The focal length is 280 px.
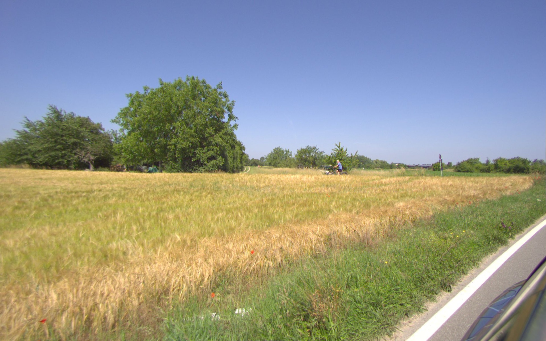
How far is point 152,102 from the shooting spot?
26.8 m

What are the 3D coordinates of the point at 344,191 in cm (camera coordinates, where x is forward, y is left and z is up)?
(1455, -387, -122)

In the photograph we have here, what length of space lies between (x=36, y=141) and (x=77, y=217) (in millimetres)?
38689

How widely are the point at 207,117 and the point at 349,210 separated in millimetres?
23531

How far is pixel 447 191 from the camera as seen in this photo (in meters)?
12.9

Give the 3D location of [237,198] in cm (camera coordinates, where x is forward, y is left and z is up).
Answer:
(1259, 143, -134)

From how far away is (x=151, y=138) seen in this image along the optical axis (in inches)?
1135

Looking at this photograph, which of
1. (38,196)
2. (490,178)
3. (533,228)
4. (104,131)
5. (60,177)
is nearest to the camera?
(533,228)

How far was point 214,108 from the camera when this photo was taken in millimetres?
28358

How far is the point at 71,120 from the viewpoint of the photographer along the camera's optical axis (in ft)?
130

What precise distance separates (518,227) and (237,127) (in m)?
26.0

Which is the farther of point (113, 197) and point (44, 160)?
point (44, 160)

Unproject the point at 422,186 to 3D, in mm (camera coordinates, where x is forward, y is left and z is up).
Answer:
(15529, -8439, -1018)

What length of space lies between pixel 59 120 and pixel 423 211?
1785 inches

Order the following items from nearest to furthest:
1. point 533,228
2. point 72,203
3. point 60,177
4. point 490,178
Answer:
point 533,228, point 72,203, point 490,178, point 60,177

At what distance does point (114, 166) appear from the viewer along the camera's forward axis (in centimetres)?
6278

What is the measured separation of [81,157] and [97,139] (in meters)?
8.76

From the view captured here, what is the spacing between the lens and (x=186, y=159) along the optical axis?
28511 mm

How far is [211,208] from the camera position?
9.82 metres

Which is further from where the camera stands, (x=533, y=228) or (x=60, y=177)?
(x=60, y=177)

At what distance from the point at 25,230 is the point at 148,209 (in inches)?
129

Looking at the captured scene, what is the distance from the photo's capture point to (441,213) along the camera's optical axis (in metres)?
7.10
